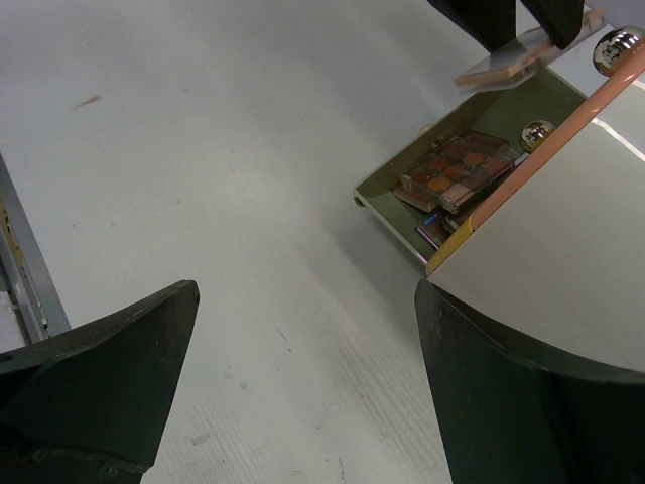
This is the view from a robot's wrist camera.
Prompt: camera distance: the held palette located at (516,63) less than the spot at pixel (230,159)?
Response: yes

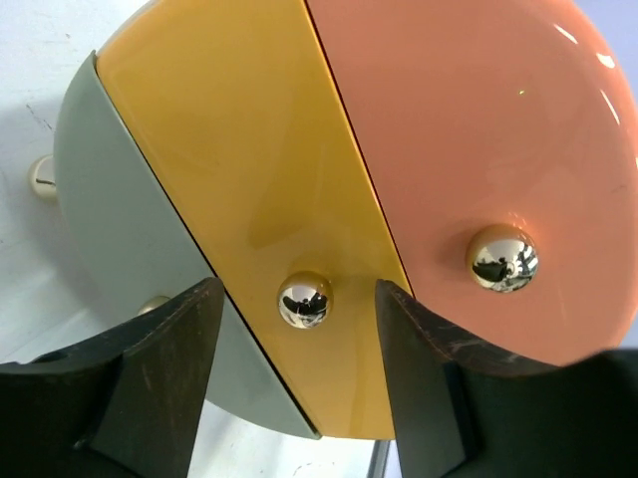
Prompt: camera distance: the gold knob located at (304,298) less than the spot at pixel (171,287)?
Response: yes

